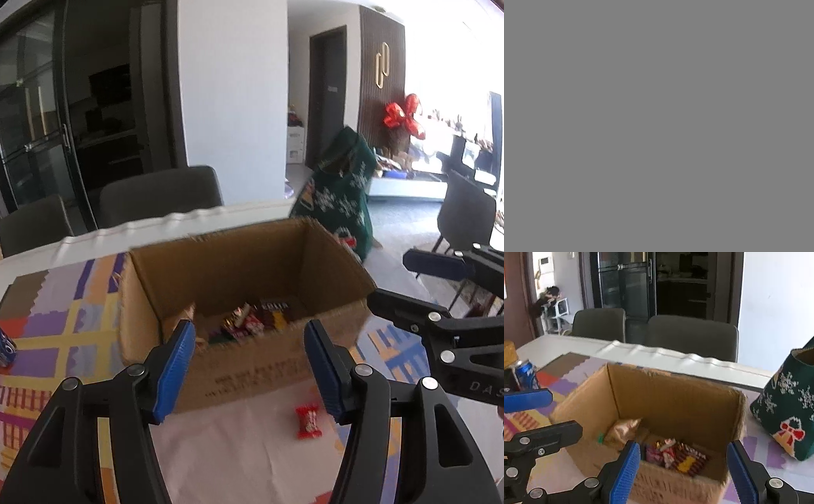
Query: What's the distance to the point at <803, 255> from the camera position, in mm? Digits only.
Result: 791
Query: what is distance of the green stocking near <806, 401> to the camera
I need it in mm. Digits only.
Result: 255
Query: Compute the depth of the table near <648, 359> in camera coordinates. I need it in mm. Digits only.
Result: 676
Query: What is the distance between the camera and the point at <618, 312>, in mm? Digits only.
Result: 934
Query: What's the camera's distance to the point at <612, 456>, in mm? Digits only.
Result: 186
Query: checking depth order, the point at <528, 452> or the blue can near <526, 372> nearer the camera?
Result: point at <528, 452>
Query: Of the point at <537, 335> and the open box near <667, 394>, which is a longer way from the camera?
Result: point at <537, 335>
